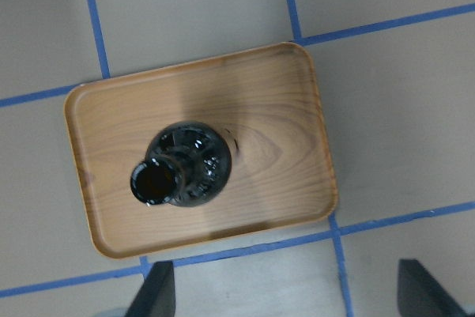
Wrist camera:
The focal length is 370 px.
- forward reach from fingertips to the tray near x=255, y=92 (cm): 30.2
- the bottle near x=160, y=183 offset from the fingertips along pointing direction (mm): 77
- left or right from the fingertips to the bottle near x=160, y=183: left
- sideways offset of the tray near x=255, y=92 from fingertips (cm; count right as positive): -1.2
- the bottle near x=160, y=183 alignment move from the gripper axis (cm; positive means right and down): (-7.3, -2.0)
